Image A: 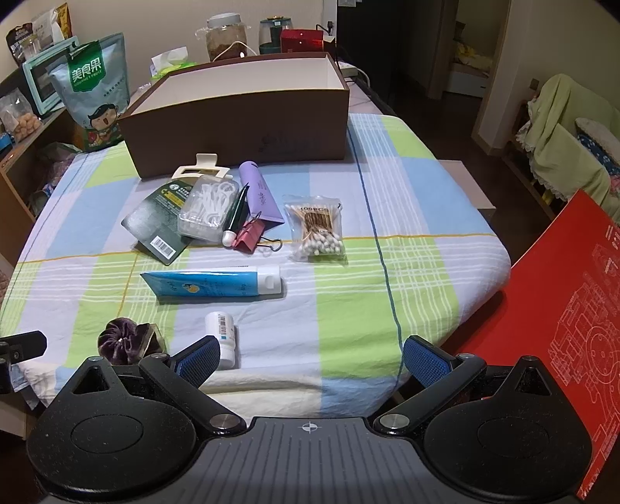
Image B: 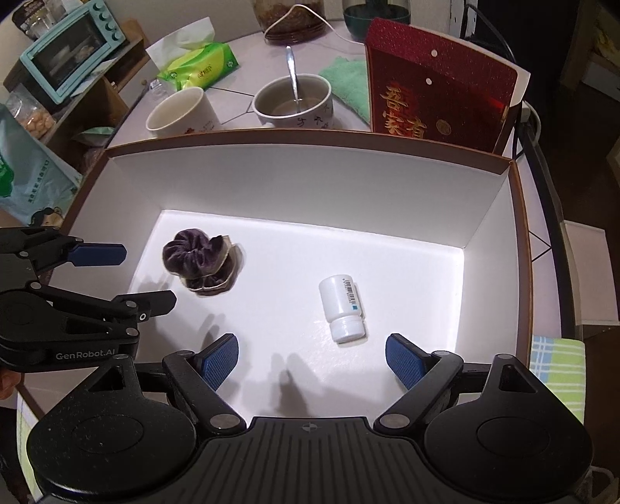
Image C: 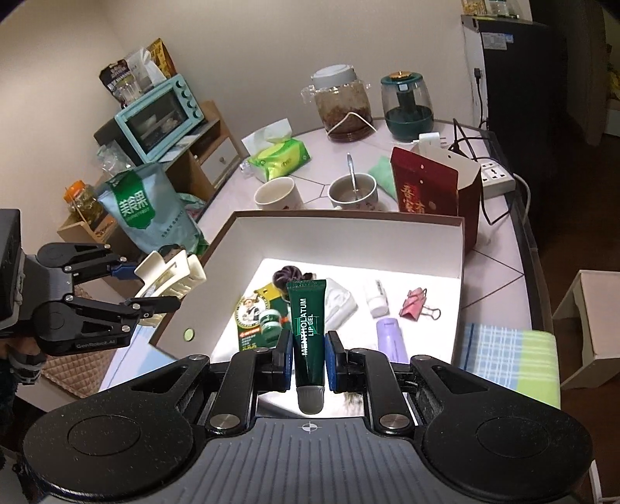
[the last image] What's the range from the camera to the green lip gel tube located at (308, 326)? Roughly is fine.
0.13 meters
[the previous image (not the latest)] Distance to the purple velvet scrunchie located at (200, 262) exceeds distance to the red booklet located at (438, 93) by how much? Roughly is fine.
0.09 meters
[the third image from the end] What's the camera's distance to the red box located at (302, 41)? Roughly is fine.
0.47 meters
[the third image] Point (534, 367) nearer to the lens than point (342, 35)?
Yes
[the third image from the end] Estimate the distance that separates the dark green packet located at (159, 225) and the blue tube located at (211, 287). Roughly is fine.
0.12 meters
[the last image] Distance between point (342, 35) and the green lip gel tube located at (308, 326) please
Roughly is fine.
1.18 meters
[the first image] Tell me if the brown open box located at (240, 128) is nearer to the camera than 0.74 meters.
Yes
